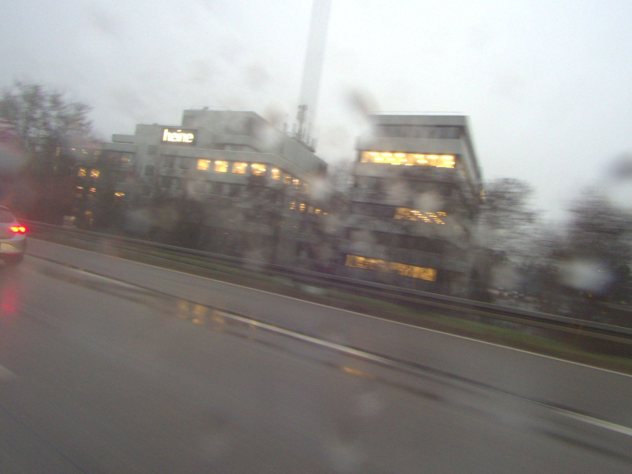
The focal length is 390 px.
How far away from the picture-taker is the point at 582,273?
10.8 m

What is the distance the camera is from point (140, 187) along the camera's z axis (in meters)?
51.9

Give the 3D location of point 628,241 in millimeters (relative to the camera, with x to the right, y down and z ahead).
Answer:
(9669, 125, 11606)

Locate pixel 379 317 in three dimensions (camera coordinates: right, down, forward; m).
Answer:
(1.58, 1.93, 9.59)

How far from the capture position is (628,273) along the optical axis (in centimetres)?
1020

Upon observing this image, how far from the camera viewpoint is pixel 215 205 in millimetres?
47182

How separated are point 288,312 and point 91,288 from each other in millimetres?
4102

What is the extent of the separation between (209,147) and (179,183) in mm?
15932

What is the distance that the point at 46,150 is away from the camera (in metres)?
27.5

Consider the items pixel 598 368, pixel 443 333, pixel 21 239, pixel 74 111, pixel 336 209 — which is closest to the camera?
pixel 598 368

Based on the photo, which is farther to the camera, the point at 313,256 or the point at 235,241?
the point at 235,241

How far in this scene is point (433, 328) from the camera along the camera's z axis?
29.0 feet

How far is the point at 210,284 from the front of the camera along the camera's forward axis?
1152 centimetres

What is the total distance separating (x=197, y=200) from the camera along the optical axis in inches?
1798

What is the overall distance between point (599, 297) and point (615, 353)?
309 cm

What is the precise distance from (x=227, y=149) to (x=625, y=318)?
2534 inches

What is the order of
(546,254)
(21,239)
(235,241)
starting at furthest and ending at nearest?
1. (235,241)
2. (546,254)
3. (21,239)

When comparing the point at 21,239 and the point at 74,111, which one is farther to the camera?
the point at 74,111

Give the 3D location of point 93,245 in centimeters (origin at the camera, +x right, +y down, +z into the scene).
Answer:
(-1041, 40, 1887)

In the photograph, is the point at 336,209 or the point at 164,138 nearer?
the point at 336,209

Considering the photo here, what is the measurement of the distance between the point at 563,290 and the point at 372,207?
22069mm

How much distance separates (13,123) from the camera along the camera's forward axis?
25.9 m

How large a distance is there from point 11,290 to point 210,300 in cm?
419
